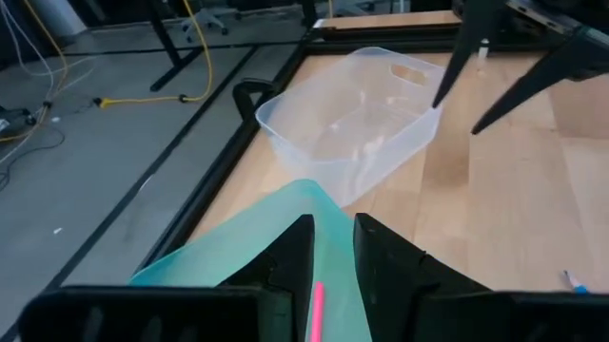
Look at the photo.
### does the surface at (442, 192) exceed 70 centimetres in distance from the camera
No.

